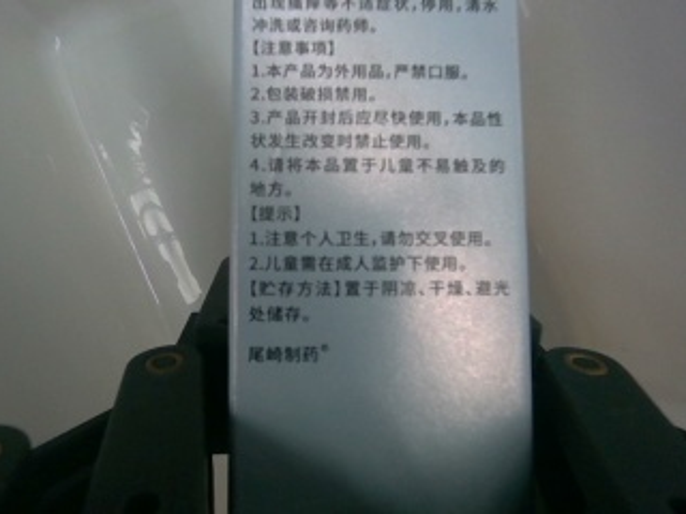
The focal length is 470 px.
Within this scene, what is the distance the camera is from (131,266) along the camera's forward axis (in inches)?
7.34

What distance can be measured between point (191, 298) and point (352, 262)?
5.36 inches

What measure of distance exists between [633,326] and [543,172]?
75mm

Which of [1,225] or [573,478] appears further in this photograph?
[1,225]

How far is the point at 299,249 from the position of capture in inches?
2.70

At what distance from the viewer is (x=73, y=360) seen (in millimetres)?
183

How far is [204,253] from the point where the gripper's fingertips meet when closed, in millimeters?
96

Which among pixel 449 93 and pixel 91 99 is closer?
pixel 449 93

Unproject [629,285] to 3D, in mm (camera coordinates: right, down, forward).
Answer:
(120, 12, 206)

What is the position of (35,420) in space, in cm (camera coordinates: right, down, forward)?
(-12.6, 6.7, 18.0)

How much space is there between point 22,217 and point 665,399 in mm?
280

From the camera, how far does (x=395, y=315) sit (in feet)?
0.228

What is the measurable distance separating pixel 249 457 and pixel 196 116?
16.0 cm

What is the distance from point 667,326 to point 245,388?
0.206 metres

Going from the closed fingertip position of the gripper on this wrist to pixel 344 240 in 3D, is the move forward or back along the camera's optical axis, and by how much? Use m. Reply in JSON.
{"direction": "back", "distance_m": 0.043}

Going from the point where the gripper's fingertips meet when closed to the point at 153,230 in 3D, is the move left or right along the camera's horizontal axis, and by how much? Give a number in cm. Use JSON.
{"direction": "left", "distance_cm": 7.8}

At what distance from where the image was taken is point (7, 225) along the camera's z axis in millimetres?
182

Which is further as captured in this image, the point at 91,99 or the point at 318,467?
the point at 91,99

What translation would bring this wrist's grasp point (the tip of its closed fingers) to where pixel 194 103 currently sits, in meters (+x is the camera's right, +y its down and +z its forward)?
(-0.062, -0.071, 0.079)

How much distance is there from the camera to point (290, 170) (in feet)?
0.226

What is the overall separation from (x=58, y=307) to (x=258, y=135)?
0.524 feet

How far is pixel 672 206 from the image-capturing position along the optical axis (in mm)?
209

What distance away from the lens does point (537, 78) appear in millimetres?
204

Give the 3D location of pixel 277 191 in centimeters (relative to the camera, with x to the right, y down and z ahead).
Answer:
(-1.0, -1.0, 6.8)

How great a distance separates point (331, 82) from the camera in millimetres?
71

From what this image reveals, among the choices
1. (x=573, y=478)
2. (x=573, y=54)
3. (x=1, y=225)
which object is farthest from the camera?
(x=573, y=54)

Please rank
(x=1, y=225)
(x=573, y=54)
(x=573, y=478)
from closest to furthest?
1. (x=573, y=478)
2. (x=1, y=225)
3. (x=573, y=54)
